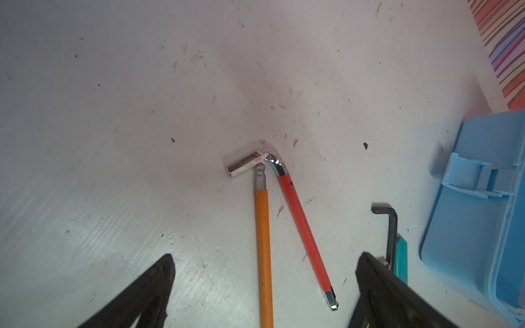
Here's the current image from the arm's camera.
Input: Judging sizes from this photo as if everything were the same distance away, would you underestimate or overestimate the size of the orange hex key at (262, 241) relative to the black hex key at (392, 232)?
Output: overestimate
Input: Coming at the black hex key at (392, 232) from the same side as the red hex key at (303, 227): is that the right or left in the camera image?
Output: left
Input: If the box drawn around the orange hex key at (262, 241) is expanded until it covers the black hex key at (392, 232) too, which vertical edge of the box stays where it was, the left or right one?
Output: left
